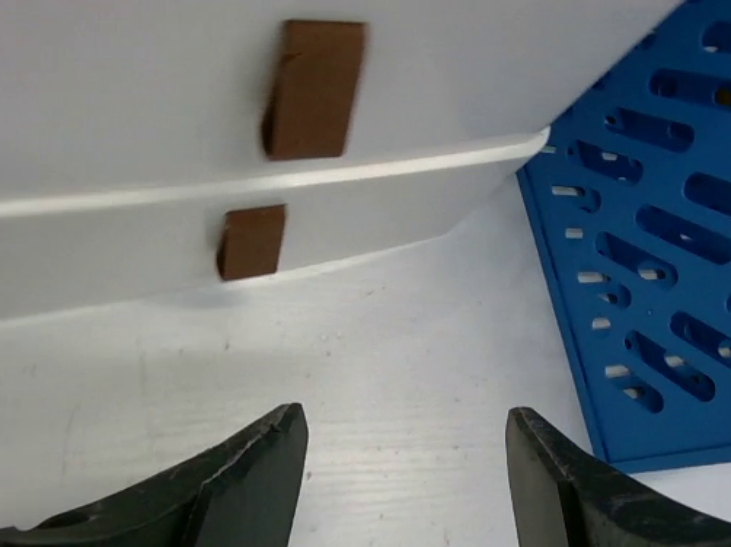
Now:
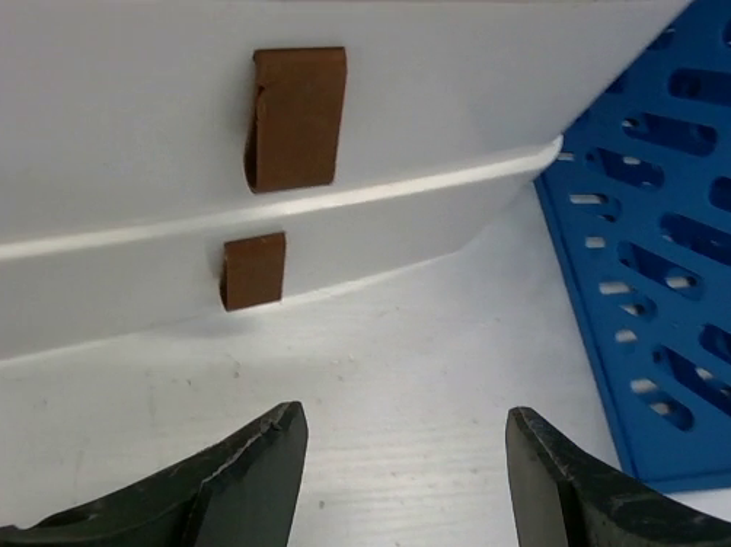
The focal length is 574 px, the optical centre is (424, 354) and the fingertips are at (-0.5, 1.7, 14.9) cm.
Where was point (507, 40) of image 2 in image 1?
[506, 30]
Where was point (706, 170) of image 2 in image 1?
[683, 166]
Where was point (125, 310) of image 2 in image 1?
[120, 276]
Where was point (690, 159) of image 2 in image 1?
[668, 155]
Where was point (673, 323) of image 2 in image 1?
[646, 310]
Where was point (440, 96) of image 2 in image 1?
[439, 81]
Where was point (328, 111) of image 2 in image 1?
[345, 85]
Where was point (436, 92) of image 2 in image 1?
[436, 76]
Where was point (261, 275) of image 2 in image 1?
[258, 247]
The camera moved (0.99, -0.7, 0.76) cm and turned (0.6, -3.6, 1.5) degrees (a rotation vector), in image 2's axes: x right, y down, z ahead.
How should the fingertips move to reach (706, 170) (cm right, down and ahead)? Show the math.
Same point in image 1: (683, 166)
Lens distortion: small, but the parallax is too slight for a reliable depth
Estimated depth: about 23.6 cm
Right of the camera: about 11.8 cm
Down from the camera: about -7.7 cm
From the fingertips = (right, down, depth) - fingertips = (11.8, -7.7, 23.6) - (-0.5, 1.7, 14.9) = (12.3, -9.4, 8.7) cm
Between the fingers? no
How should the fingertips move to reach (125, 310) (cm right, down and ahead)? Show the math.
Same point in image 1: (120, 276)
Lens distortion: small
Without the rotation = (120, 276) rotated by (-0.6, 3.6, -1.5) degrees = (163, 292)
Disparity in x = 163 - 125 = 38 px
Pixels from centre = 163 - 424 = -261 px
Depth = (focal length * move right - pixels from centre * move ahead) / disparity = (574 * 0.99 - (-261) * 0.76) / 38 = (568.26 - (-198.36)) / 38 = 766.62 / 38 = 20.2 cm
Right of the camera = (x - centre x) * depth / focal length = (125 - 424) * 20.2 / 574 = -10.5 cm
Down from the camera = (y - centre y) * depth / focal length = (310 - 354) * 20.2 / 574 = -1.5 cm
From the fingertips = (right, down, depth) - fingertips = (-10.5, -1.5, 20.2) - (-0.5, 1.7, 14.9) = (-10.0, -3.2, 5.3) cm
Between the fingers? no
